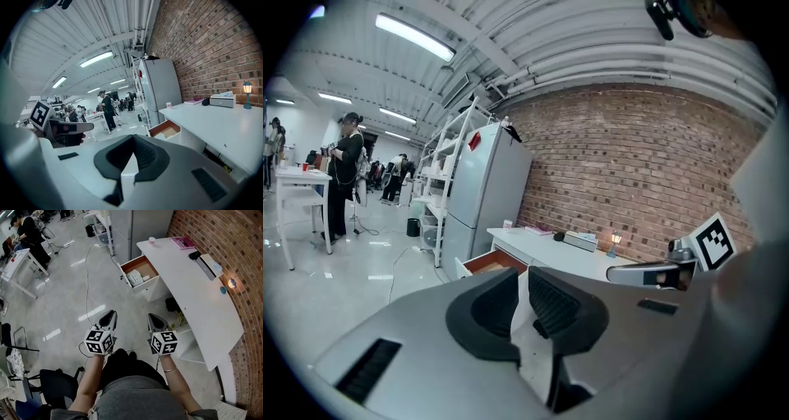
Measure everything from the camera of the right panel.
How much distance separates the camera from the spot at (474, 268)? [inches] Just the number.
27.6
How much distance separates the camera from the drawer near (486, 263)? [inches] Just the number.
30.3
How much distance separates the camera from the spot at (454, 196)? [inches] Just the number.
42.3
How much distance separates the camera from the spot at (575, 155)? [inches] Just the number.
43.2
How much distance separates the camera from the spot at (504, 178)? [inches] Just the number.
40.8
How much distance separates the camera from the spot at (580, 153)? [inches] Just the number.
42.0
